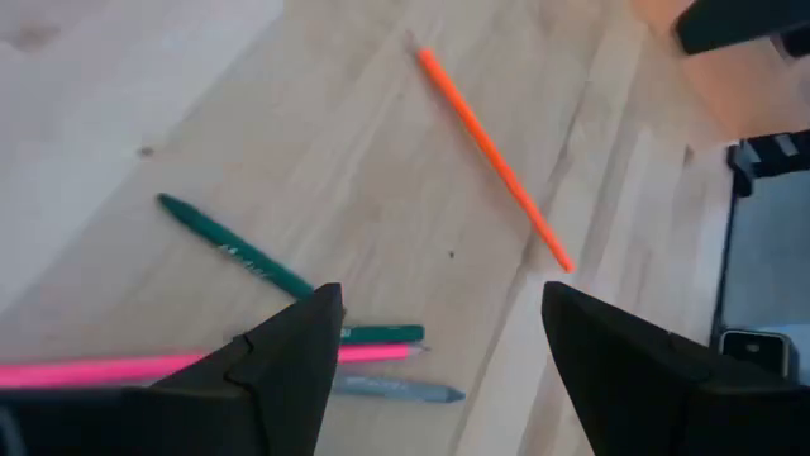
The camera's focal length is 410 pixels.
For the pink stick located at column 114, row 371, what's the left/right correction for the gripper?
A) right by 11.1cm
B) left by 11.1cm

B

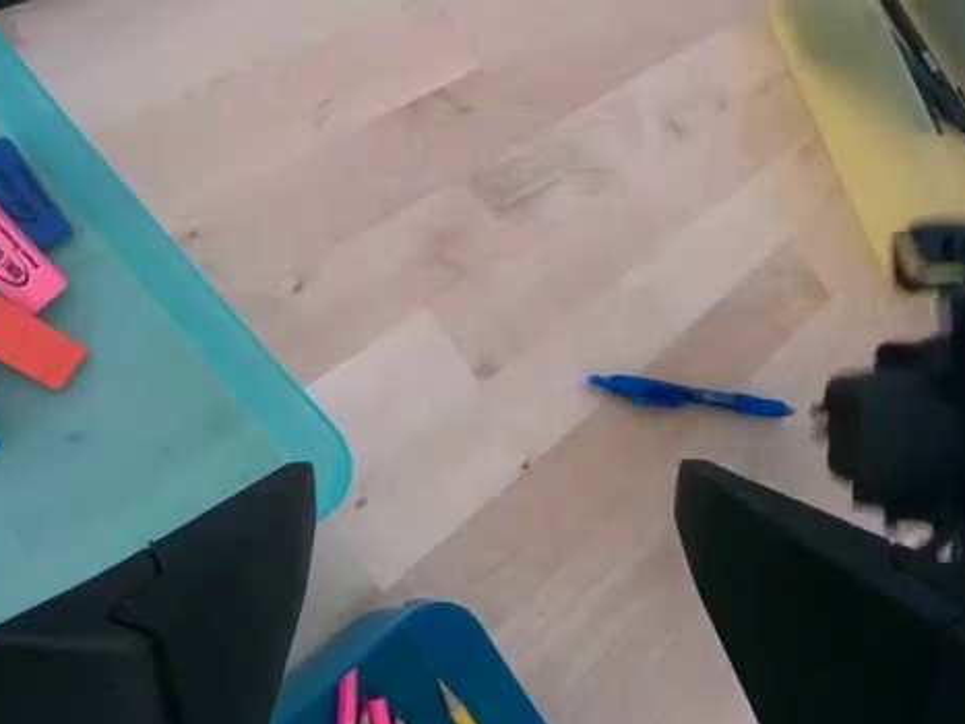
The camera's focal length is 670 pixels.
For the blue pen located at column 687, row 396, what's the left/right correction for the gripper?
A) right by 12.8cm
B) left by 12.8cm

A

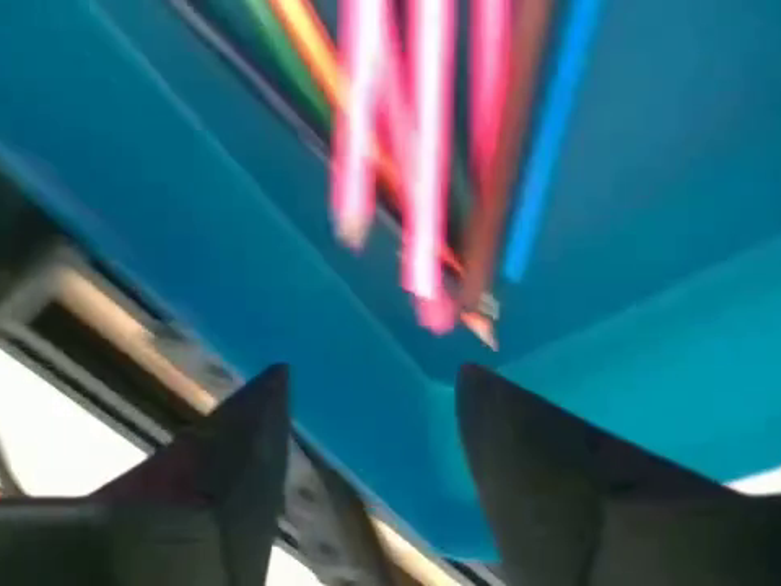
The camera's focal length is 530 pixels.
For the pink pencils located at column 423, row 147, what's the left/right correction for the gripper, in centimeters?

right by 1.6cm

